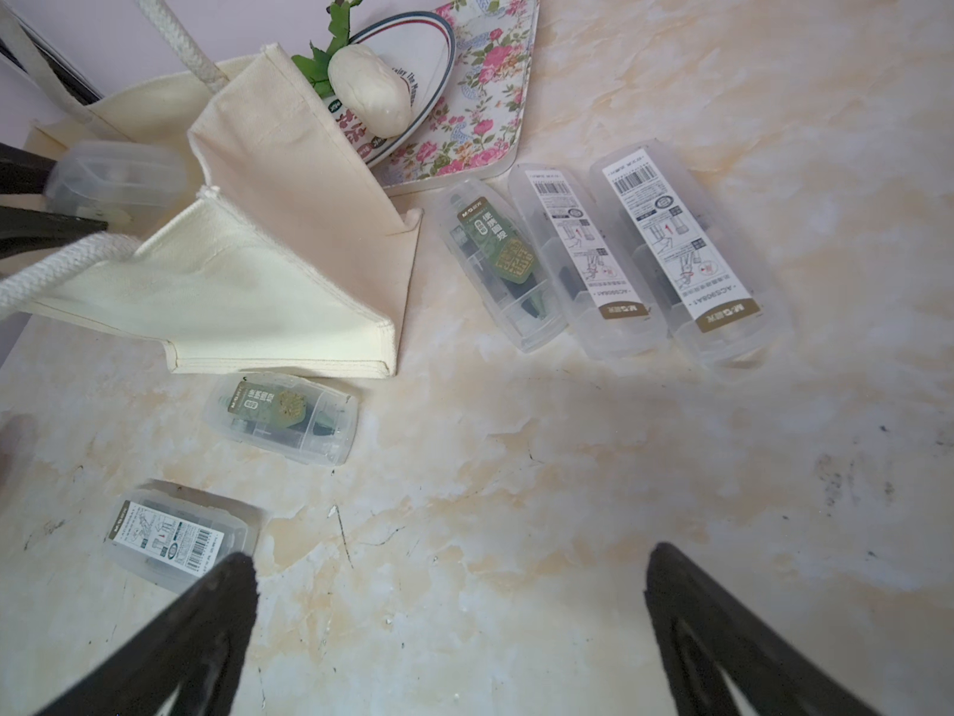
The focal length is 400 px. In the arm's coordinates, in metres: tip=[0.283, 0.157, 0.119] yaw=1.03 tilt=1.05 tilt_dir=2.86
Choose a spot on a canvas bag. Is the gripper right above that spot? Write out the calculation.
Canvas bag: at (269, 279)
Where the gripper would land: (552, 584)
Offset right in the image ≈ -0.110 m
Offset up in the image ≈ 0.127 m
Image right, in the arm's axes = (cos(yaw), sin(yaw)) = (cos(1.03), sin(1.03)) = (0.515, 0.857)
Image up, in the arm's axes = (-sin(yaw), cos(yaw)) = (-0.857, 0.515)
Move = offset right · image right + offset up · image up = -0.110 · (0.515, 0.857) + 0.127 · (-0.857, 0.515) = (-0.165, -0.029) m
Goal = tip + move = (0.283, 0.157) + (-0.165, -0.029) = (0.118, 0.128) m
Distance to move = √((-0.165)² + (-0.029)²) = 0.168 m
Lined up (within 0.02 m)? 0.168 ≥ 0.02, so no
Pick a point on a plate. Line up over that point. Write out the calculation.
Plate: at (412, 38)
Where the gripper would land: (552, 584)
Offset right in the image ≈ -0.072 m
Offset up in the image ≈ 0.420 m
Image right, in the arm's axes = (cos(yaw), sin(yaw)) = (cos(1.03), sin(1.03)) = (0.515, 0.857)
Image up, in the arm's axes = (-sin(yaw), cos(yaw)) = (-0.857, 0.515)
Move = offset right · image right + offset up · image up = -0.072 · (0.515, 0.857) + 0.420 · (-0.857, 0.515) = (-0.397, 0.155) m
Goal = tip + move = (0.283, 0.157) + (-0.397, 0.155) = (-0.114, 0.312) m
Distance to move = √((-0.397)² + 0.155²) = 0.426 m
Lined up before the move (within 0.02 m)? 0.426 ≥ 0.02, so no
